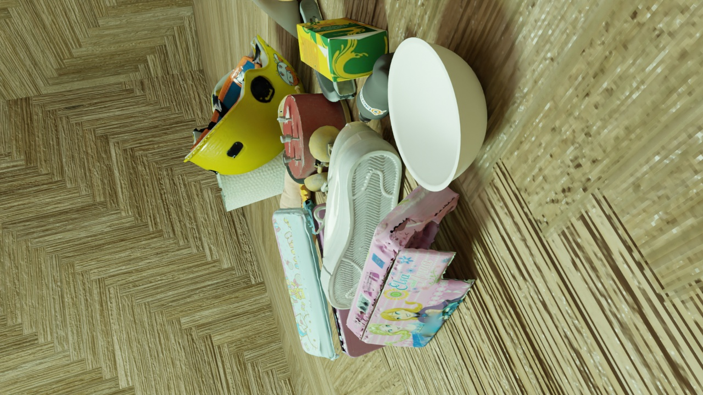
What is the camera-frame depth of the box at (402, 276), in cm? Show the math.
Edges: (446, 188), (396, 346)
Real size parallel to the image plane ≈ 16.0 cm
Size in pixels = √((446 - 396)² + (346 - 188)²) = 166 px
Focal length ≈ 500 px
Distance = focal length · real size / size in pixels = 500 · 16.0 / 166 = 48.2 cm
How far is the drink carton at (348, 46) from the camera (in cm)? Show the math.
Edges: (299, 49), (388, 49)
Real size parallel to the image plane ≈ 9.4 cm
Size in pixels = 388 - 299 = 89 px
Distance = focal length · real size / size in pixels = 500 · 9.4 / 89 = 52.8 cm
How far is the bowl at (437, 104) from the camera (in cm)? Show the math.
Edges: (421, 39), (436, 191)
Real size parallel to the image plane ≈ 11.2 cm
Size in pixels = √((436 - 421)² + (191 - 39)²) = 153 px
Distance = focal length · real size / size in pixels = 500 · 11.2 / 153 = 36.6 cm
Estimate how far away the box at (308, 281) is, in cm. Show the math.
Edges: (281, 209), (352, 356)
Real size parallel to the image plane ≈ 22.0 cm
Size in pixels = √((352 - 281)² + (356 - 209)²) = 163 px
Distance = focal length · real size / size in pixels = 500 · 22.0 / 163 = 67.5 cm
